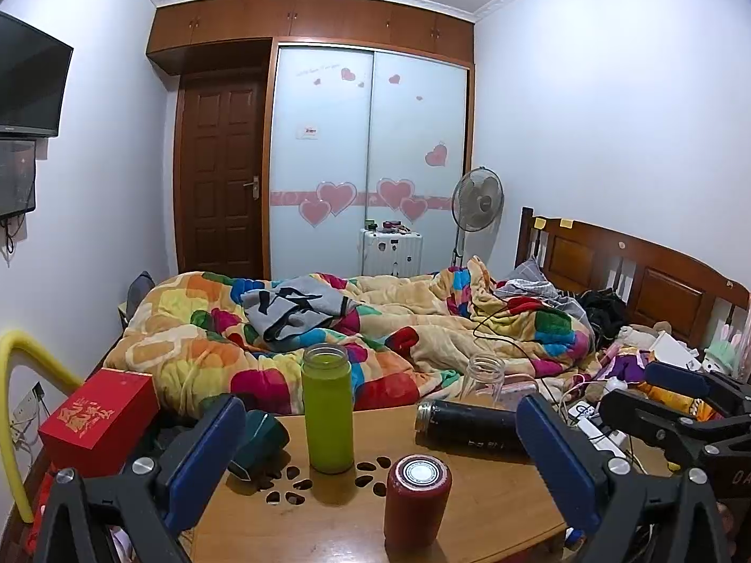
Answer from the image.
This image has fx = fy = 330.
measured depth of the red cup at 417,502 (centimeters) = 25
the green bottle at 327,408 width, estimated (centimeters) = 6
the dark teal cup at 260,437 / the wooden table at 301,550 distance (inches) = 6
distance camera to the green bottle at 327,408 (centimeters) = 38
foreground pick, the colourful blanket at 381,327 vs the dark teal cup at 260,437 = dark teal cup
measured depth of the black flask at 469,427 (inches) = 18
